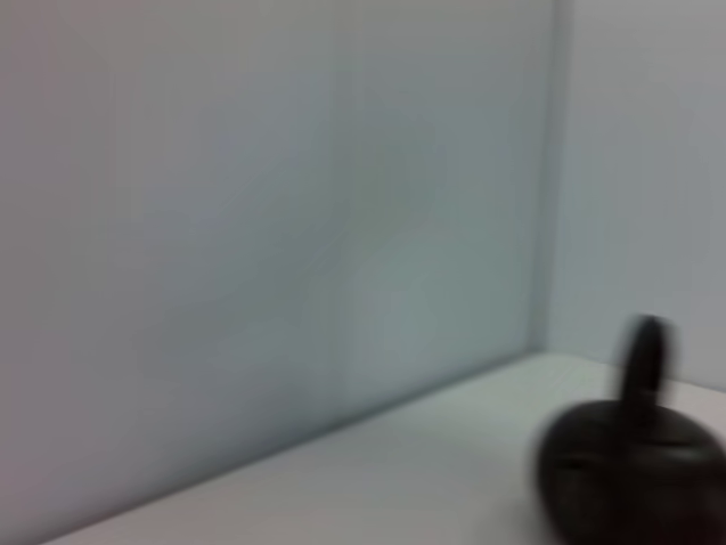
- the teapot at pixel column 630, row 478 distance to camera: 415 millimetres
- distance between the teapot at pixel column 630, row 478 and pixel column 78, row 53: 417 millimetres
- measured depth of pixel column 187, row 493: 508 millimetres
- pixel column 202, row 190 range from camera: 505 millimetres
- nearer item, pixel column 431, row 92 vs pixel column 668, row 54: Pixel column 431, row 92
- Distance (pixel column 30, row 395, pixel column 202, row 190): 178 millimetres
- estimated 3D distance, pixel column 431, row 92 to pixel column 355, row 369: 287 millimetres
